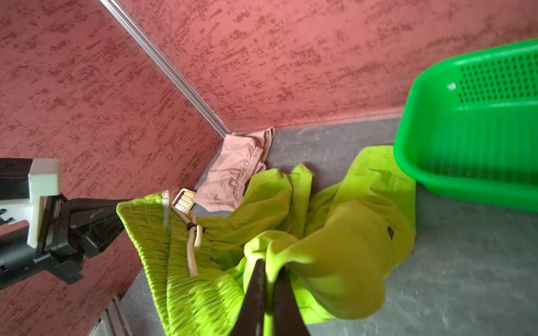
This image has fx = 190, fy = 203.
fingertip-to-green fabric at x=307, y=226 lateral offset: right 88 millimeters
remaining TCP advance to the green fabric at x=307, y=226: 230 millimeters
